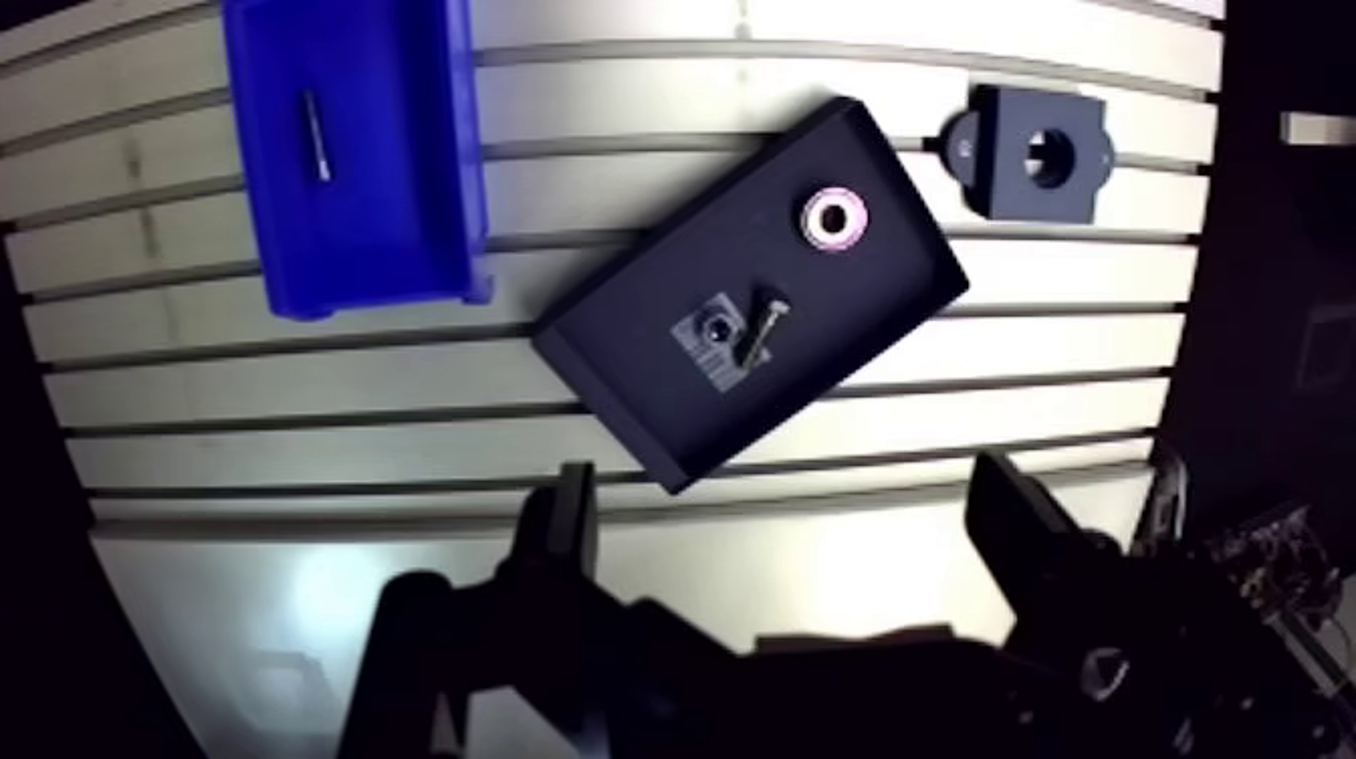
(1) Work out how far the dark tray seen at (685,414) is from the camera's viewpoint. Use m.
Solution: 0.448 meters from the camera.
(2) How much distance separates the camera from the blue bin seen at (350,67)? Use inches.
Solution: Depth: 13.8 inches.
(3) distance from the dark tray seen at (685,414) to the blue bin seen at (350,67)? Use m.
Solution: Roughly 0.267 meters.
